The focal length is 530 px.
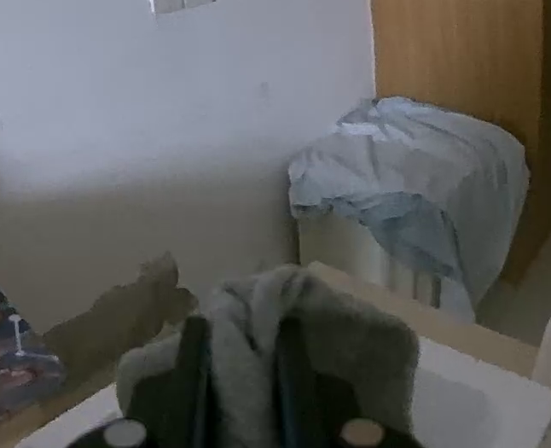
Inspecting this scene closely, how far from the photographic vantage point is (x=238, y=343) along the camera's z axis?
112 mm

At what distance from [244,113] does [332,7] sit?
458mm

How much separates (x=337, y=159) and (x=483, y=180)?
0.414 metres

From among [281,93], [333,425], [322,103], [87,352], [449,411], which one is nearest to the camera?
[333,425]

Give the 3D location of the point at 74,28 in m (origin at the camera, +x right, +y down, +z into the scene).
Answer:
(-0.400, -0.390, 0.942)

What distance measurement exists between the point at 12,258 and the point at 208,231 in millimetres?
534

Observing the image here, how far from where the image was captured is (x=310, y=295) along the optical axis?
123 mm

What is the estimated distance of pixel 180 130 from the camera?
1.212 metres

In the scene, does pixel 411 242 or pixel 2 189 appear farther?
pixel 411 242

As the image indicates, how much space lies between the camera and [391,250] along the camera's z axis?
1.331 meters

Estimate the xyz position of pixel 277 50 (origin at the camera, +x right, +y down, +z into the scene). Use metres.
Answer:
(0.009, -0.468, 1.366)

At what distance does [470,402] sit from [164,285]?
3.788 ft

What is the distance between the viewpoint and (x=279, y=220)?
1.564 metres

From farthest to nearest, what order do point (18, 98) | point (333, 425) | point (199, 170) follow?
point (199, 170)
point (18, 98)
point (333, 425)

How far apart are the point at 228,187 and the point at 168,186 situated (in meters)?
0.194

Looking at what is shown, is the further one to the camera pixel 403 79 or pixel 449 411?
pixel 403 79

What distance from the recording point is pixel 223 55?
123.8cm

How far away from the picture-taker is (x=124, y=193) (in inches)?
45.14

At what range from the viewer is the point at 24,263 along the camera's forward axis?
3.291 feet

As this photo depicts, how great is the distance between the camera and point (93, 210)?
1097mm

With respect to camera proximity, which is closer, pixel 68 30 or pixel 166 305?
pixel 68 30

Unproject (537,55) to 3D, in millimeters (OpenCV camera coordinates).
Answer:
(761, -469, 1313)

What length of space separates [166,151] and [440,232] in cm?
68.3
